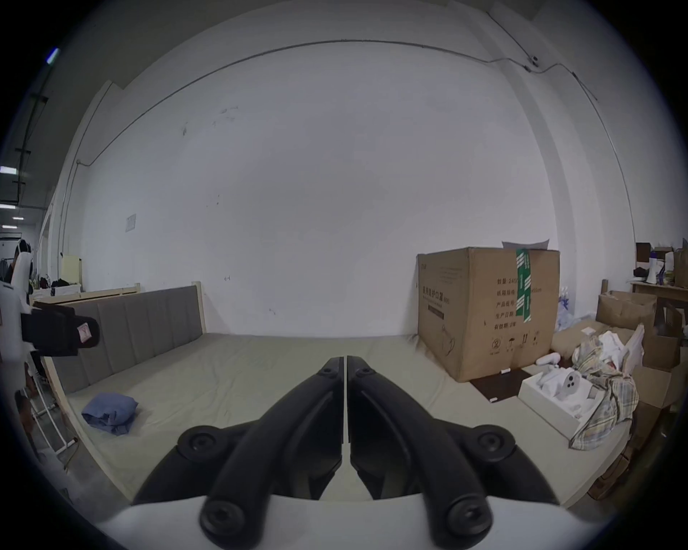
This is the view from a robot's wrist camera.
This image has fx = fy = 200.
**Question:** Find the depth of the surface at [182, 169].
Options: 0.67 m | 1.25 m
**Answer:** 1.25 m

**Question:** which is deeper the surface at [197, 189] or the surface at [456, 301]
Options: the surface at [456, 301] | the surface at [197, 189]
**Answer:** the surface at [197, 189]

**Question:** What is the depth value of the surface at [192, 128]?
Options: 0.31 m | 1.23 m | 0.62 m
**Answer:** 1.23 m

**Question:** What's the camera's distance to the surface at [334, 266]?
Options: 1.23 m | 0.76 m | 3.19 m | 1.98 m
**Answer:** 1.23 m

